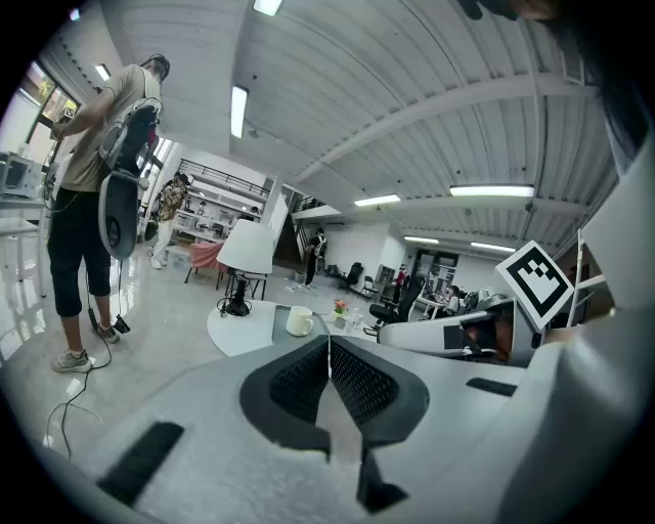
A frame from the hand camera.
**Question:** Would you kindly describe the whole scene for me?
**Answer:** A wide-angle view looks past a gripper towards a pale rounded table with a lamp and a mug on it, in a bright room with a ribbed ceiling and strip lights. A person wearing a backpack and dark cropped trousers stands on the left, with more people further back. A tilted board with a black and white square pattern is on the right.

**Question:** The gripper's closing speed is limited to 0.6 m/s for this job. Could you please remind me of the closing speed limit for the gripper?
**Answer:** The gripper's closing speed is limited to 0.6 m/s.

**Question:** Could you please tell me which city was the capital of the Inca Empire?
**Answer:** Cusco

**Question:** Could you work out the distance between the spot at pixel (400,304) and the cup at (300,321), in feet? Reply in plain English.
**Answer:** They're about 6.5 ft apart.

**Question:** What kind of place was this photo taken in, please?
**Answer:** A large, open indoor workspace

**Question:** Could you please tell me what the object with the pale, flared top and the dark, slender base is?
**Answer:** It is a table lamp with a pale shade.

